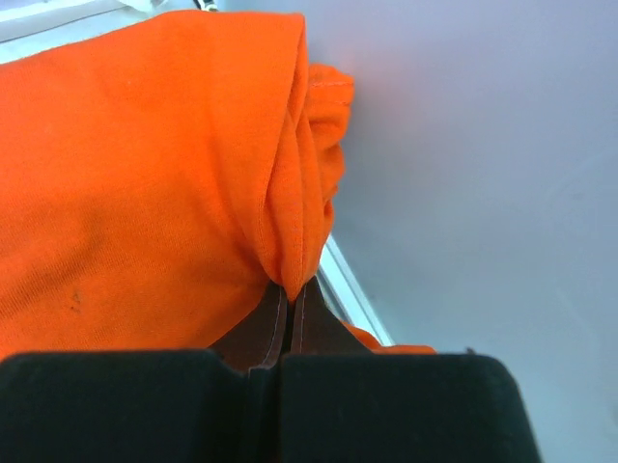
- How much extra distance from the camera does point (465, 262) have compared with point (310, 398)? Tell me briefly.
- About 5.1 inches.
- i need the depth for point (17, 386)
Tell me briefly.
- Its depth is about 1.3 inches.
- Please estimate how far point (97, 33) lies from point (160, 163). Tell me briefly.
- Roughly 2.8 inches in a straight line.
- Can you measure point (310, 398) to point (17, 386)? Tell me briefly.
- ~1.0 inches
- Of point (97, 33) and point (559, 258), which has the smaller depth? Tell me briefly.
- Going with point (559, 258).
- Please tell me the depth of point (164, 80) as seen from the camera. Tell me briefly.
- About 5.3 inches.
